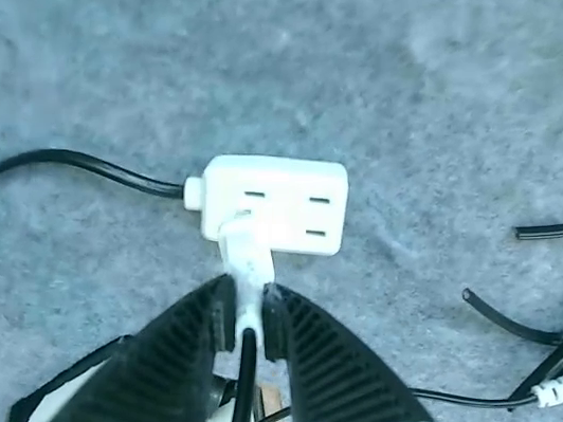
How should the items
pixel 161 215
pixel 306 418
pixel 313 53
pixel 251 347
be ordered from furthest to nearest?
pixel 161 215
pixel 313 53
pixel 251 347
pixel 306 418

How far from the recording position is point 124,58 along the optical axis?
169 millimetres

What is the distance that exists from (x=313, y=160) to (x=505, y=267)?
8.7 centimetres

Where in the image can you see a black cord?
(61, 160)

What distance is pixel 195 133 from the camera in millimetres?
177

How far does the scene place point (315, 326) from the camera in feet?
0.369

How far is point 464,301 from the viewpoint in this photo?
194 millimetres

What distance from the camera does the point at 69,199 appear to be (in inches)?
7.47

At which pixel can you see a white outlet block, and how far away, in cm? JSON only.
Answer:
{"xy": [283, 202], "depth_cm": 16.4}

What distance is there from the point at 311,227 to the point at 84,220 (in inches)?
3.67

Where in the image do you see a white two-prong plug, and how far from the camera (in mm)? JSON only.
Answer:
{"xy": [248, 255], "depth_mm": 147}

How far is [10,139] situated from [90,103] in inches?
1.41

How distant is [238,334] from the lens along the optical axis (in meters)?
0.123

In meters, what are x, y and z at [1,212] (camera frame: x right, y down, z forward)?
(-0.113, 0.000, 0.194)

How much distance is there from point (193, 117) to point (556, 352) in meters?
0.173

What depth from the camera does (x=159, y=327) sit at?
0.346 ft

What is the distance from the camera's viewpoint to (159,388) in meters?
0.089

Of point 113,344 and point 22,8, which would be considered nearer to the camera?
point 22,8

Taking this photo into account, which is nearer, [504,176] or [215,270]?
[504,176]

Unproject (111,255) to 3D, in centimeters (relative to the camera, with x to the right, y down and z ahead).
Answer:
(-7.0, 1.8, 19.8)
